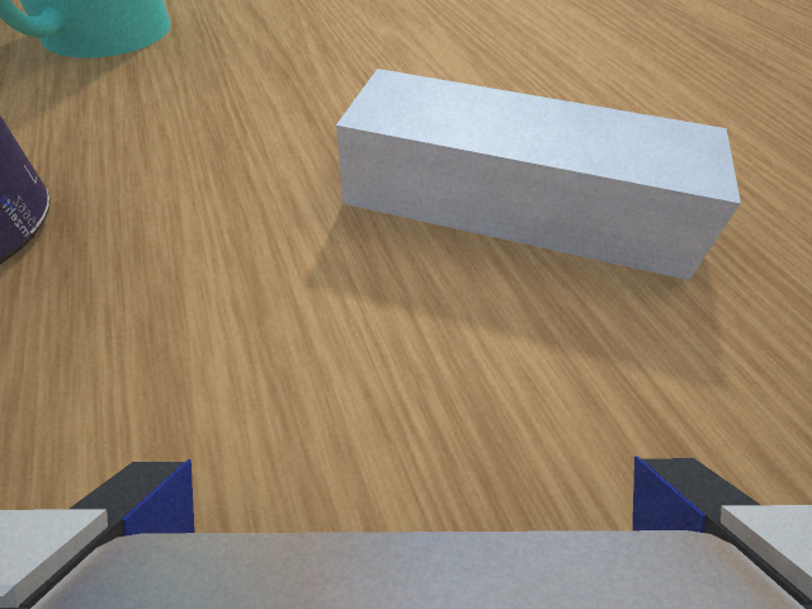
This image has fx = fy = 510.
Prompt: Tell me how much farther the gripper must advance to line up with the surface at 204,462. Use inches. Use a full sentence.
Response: The approach-axis offset between the TCP and the surface at 204,462 is 1.0 inches.

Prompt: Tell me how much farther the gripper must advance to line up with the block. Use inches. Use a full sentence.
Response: The approach-axis offset between the TCP and the block is 2.7 inches.

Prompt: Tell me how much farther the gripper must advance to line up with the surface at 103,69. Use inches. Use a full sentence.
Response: The approach-axis offset between the TCP and the surface at 103,69 is 7.5 inches.

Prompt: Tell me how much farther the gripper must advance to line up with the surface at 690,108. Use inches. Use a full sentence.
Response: The approach-axis offset between the TCP and the surface at 690,108 is 7.0 inches.

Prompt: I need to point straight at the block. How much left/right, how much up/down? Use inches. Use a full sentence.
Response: In the wrist camera view, aligning the jaws with the block takes a move of 1.8 inches to the right and 3.5 inches up.

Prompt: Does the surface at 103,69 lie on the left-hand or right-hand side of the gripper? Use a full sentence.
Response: Relative to the gripper, the surface at 103,69 is on the left.

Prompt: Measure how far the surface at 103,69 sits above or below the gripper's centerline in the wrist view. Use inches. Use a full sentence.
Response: In the end effector frame, the vertical misalignment between the approach axis and the surface at 103,69 is 6.7 inches up.

